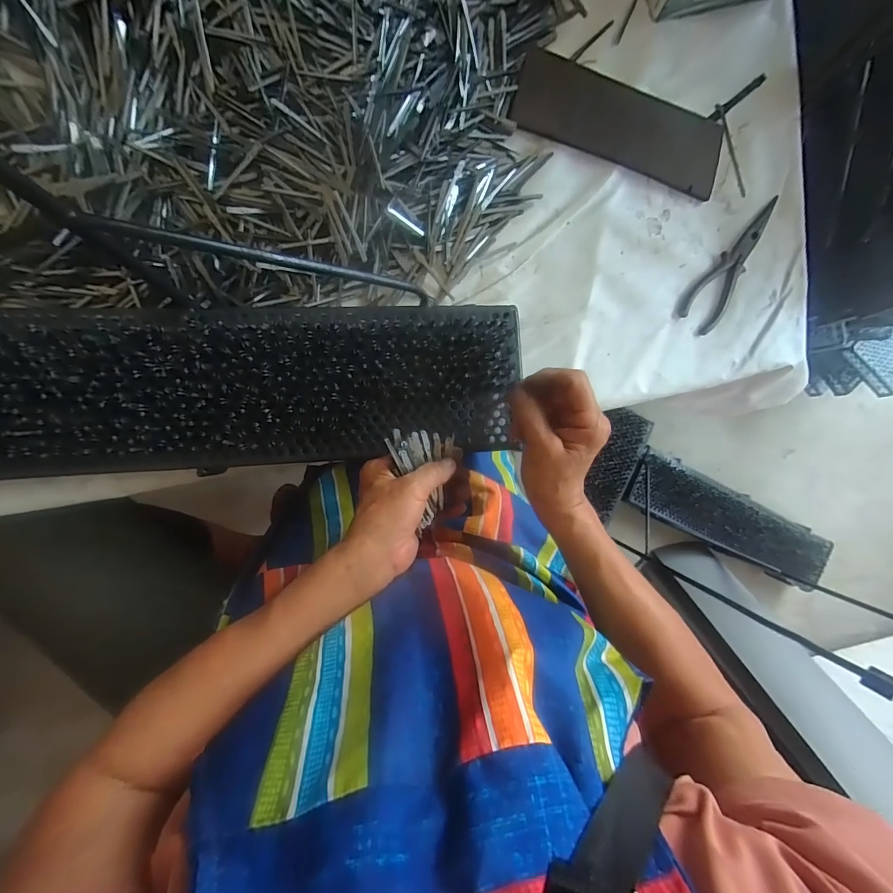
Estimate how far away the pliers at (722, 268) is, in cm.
52.7
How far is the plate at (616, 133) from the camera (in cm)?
49.5
